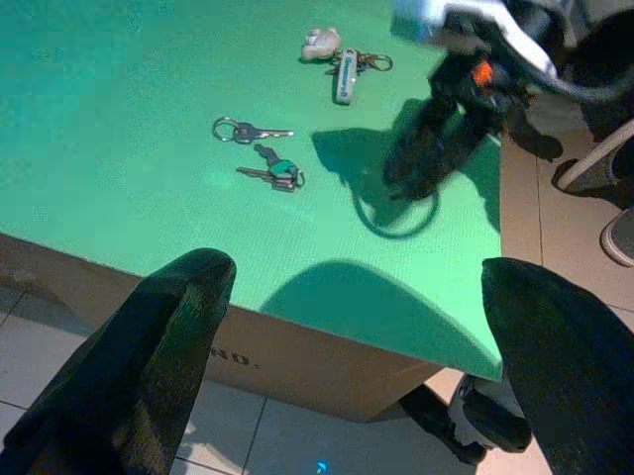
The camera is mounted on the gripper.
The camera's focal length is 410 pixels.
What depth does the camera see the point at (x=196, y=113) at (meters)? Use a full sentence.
The point at (x=196, y=113) lies at roughly 0.353 meters from the camera.
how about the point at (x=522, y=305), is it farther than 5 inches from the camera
No.
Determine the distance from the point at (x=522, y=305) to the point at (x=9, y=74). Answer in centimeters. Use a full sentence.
The Euclidean distance from the point at (x=522, y=305) to the point at (x=9, y=74) measures 44.0 centimeters.
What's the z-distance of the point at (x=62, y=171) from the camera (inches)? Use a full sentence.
From where the picture was taken, the point at (x=62, y=171) is about 11.8 inches away.
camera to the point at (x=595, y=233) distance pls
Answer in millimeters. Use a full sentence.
Along the camera's viewing axis, the point at (x=595, y=233) is 1070 millimeters out.
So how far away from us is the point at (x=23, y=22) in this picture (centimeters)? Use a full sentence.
The depth of the point at (x=23, y=22) is 38.8 centimeters.
